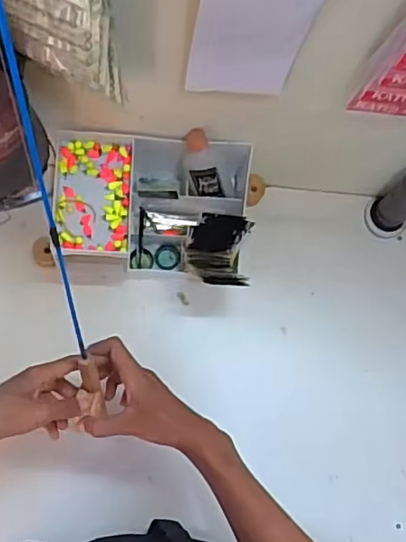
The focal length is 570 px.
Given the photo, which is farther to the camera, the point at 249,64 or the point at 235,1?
the point at 249,64

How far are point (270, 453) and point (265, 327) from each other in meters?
0.167

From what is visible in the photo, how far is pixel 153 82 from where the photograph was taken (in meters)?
0.605

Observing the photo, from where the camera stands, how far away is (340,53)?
590mm

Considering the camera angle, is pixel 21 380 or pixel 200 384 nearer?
pixel 21 380

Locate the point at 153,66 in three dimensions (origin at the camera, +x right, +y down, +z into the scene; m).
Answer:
(-0.049, -0.194, 0.584)

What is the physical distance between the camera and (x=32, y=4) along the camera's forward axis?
0.408 metres

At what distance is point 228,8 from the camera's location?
47.8 centimetres

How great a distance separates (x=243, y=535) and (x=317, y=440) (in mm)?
277

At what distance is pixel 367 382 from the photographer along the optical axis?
75.4 centimetres

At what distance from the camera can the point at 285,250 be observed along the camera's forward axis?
0.773 m

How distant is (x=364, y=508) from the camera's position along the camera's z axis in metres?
0.712

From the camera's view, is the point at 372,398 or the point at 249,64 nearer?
the point at 249,64

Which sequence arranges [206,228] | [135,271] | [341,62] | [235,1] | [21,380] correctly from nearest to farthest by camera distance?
[235,1] < [21,380] < [341,62] < [206,228] < [135,271]

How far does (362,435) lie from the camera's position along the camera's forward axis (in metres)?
0.737

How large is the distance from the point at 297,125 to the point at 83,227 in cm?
26.8

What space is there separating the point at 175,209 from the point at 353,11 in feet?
0.945

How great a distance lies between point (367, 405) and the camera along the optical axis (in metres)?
0.747

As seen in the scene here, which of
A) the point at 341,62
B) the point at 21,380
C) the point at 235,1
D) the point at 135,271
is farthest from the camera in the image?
the point at 135,271

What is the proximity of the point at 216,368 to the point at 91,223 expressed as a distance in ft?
0.818

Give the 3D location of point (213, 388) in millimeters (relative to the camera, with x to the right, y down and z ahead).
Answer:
(14, 157, 749)

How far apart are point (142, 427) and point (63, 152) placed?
33.7 cm

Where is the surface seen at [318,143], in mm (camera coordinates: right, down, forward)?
(129, -140, 684)
